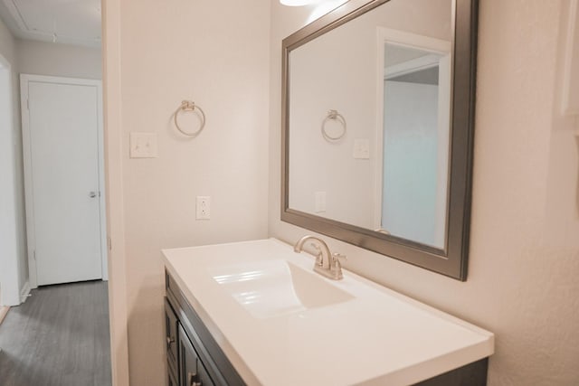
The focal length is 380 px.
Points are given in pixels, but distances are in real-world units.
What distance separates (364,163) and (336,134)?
0.69 ft

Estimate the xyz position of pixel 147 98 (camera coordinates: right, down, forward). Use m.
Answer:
(-0.63, -0.42, 1.66)

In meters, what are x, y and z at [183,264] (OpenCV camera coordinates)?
(-0.40, 0.27, 1.42)

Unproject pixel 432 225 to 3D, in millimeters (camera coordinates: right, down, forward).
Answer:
(389, 88, 1019)

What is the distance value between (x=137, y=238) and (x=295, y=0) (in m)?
1.23

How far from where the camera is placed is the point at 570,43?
2.04 ft

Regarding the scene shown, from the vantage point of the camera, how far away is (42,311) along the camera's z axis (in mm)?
3174

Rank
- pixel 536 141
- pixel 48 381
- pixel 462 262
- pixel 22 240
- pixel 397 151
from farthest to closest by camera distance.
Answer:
pixel 22 240, pixel 48 381, pixel 397 151, pixel 462 262, pixel 536 141

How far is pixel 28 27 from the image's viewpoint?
3270 millimetres

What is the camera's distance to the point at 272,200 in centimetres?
194

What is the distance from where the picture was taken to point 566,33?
2.06ft

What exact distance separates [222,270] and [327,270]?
39cm

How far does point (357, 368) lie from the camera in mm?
712

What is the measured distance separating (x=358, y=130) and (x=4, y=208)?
327 centimetres

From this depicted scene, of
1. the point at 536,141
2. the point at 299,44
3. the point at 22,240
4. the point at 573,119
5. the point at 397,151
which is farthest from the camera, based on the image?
the point at 22,240

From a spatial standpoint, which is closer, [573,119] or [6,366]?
[573,119]

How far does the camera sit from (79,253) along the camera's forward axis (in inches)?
153

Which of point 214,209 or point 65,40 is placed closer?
point 214,209

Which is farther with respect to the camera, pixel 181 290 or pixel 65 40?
pixel 65 40

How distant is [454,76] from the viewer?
0.92m

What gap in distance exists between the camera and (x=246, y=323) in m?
0.90

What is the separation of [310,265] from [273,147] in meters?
0.72

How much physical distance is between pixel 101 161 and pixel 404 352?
12.7 ft
